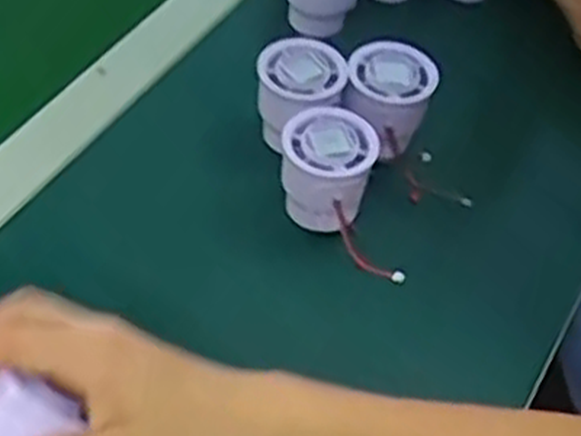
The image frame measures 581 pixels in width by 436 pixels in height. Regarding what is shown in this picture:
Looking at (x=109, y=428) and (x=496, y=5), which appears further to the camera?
(x=496, y=5)

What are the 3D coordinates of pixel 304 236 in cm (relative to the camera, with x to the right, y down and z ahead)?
(0.8, 1.1, 58.1)

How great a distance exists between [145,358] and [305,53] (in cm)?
25.2

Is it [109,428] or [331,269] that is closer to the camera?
[109,428]

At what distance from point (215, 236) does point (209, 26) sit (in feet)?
0.543

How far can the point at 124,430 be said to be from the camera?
376mm

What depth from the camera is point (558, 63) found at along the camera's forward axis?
68.8 centimetres

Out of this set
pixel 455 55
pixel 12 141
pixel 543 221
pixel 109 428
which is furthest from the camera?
pixel 455 55

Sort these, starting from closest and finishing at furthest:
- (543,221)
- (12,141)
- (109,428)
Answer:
(109,428)
(12,141)
(543,221)

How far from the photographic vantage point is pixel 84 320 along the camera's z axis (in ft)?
1.288

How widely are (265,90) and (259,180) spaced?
0.059 metres

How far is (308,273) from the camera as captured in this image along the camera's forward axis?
0.589m

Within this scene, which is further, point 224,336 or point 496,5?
point 496,5

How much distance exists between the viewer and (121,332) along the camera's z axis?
39.0 cm

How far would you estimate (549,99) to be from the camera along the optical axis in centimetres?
69.3

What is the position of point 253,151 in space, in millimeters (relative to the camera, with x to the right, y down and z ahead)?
(-23, -41, 591)

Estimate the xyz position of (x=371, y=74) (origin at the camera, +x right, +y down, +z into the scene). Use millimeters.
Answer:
(48, -86, 570)

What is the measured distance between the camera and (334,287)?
592 mm

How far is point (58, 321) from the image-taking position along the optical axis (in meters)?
0.385

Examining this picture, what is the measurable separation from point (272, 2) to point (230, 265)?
220mm

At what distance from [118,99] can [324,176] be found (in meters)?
0.178

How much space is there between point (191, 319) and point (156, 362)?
8.05 inches

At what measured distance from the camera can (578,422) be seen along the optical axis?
1.398ft
